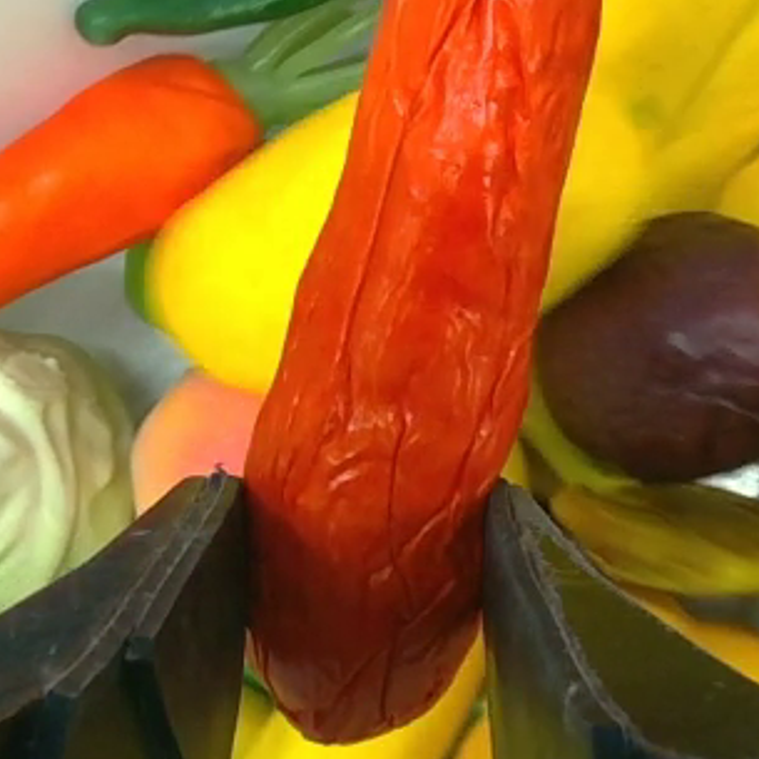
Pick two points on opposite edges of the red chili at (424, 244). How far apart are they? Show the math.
True size ≈ 2.6 cm
Opposite edges: (326, 223), (545, 271)
Apparent size = √((545 - 326)² + (271 - 223)²) = 224 px
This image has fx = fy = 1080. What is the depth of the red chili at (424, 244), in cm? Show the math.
Distance = focal length × true size / apparent size = 1080 × 2.6 / 224 = 12.5 cm
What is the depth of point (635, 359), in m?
0.206
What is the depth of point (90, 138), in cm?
24.7
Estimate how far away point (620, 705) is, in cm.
7.3
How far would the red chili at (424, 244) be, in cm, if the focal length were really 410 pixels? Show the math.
Distance = focal length × true size / apparent size = 410 × 2.6 / 224 = 4.8 cm
